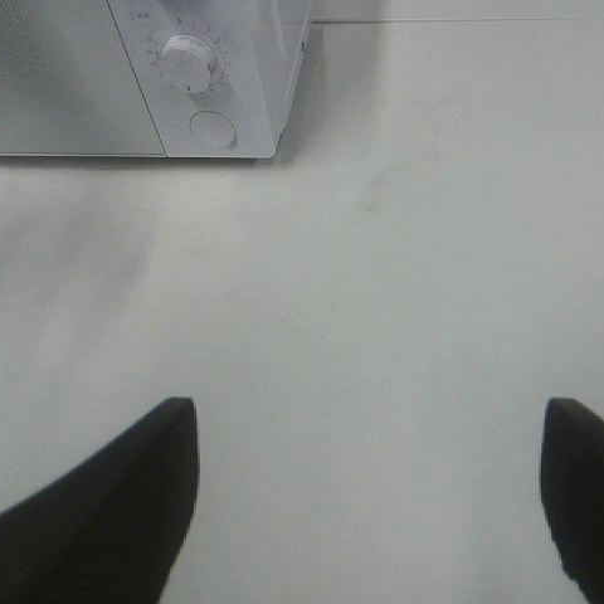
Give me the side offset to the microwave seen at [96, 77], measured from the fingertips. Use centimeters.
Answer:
left 19.6
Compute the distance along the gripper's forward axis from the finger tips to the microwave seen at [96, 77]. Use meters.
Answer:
0.398
